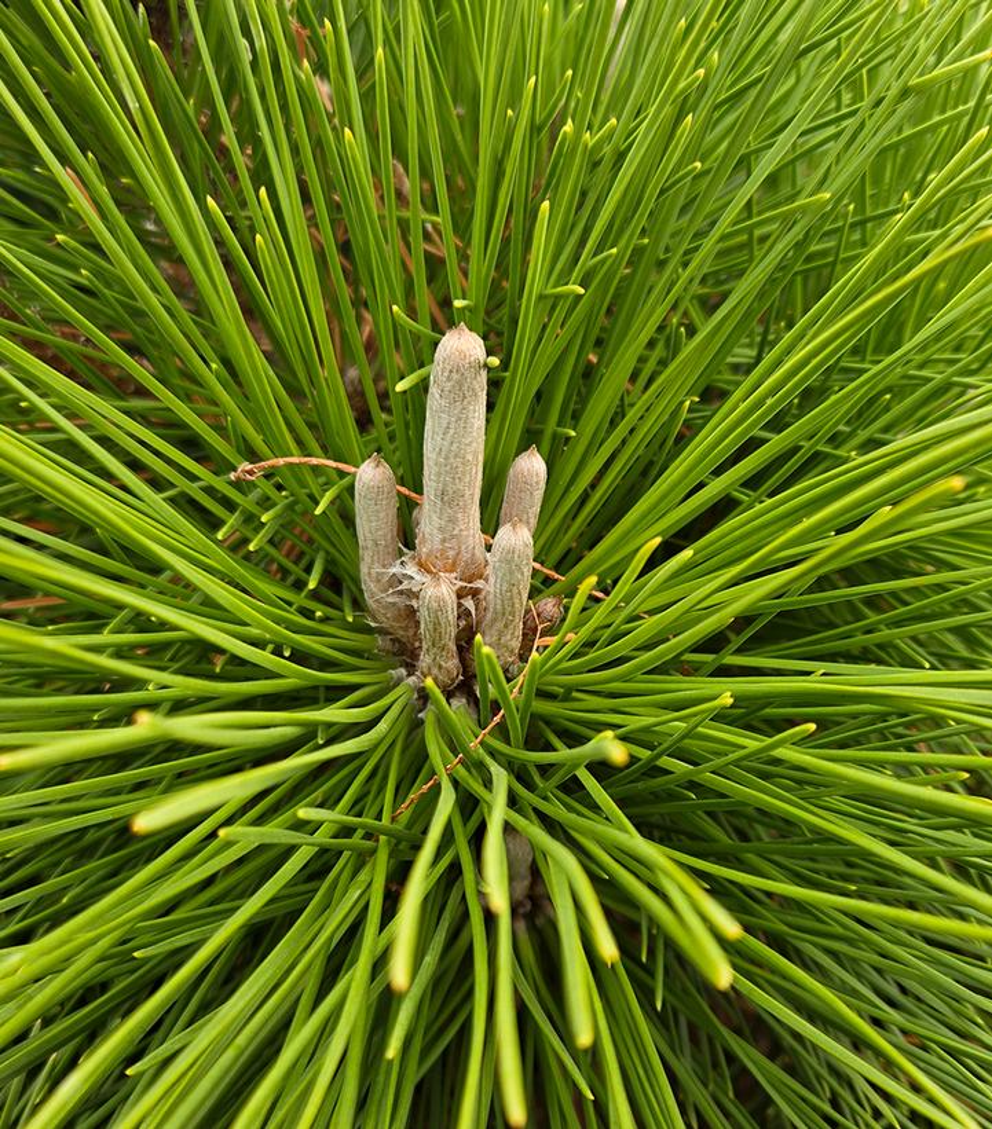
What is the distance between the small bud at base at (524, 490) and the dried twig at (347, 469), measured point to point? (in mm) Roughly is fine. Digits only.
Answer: 35
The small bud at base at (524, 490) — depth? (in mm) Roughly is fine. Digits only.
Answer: 221
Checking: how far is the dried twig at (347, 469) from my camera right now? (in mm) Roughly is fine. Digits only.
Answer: 234
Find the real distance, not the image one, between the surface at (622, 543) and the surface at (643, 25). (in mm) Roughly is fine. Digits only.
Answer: 103
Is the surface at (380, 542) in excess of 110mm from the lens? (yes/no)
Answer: Yes
